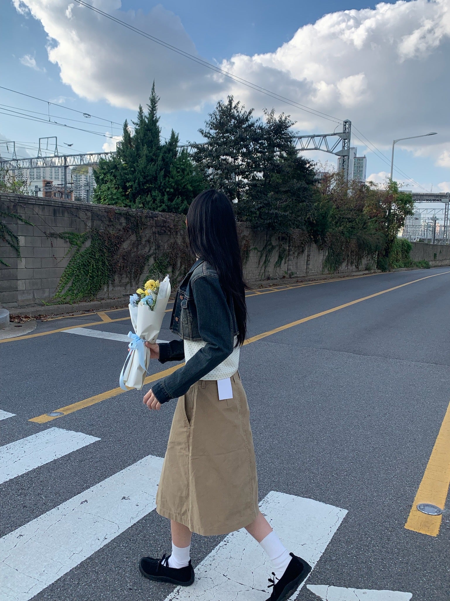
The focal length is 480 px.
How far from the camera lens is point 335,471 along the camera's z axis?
3504 millimetres

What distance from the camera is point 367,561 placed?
251 cm

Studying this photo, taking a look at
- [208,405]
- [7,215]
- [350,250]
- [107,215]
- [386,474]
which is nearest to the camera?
[208,405]

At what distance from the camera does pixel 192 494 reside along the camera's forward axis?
2131mm

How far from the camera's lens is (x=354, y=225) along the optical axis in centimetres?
2908

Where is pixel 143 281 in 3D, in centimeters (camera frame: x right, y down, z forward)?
(-223, -51, 1315)

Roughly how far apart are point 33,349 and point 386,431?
4867 millimetres

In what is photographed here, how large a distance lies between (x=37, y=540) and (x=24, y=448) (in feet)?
4.11

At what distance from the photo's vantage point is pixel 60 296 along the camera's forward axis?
35.2 feet

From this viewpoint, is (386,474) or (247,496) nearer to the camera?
(247,496)

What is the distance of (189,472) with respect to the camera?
2.15 meters

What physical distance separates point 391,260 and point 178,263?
25.7m

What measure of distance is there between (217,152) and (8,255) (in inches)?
426

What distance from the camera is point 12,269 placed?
971 cm

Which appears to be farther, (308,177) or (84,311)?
(308,177)

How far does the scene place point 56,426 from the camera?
4148mm

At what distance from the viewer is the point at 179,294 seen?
86.0 inches

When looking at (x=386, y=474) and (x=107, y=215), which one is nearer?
(x=386, y=474)

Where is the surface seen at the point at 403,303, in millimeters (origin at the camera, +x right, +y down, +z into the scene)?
(4917, 89, 13297)

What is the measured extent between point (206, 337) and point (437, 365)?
5.56 m

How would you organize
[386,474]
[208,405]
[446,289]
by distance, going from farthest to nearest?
[446,289]
[386,474]
[208,405]

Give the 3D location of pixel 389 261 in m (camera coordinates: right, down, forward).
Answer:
(12.09, -2.86, 35.44)

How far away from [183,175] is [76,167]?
99.9ft
